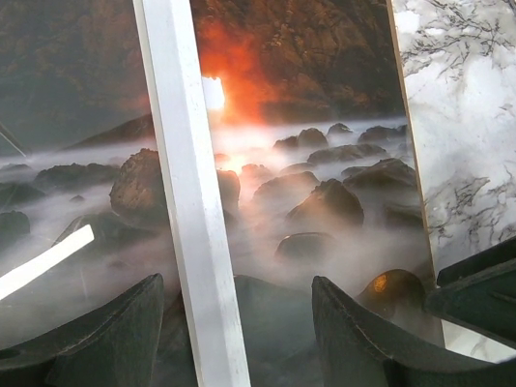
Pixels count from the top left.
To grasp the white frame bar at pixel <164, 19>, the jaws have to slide left.
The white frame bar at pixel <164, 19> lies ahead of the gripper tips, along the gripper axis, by 16.5 cm.
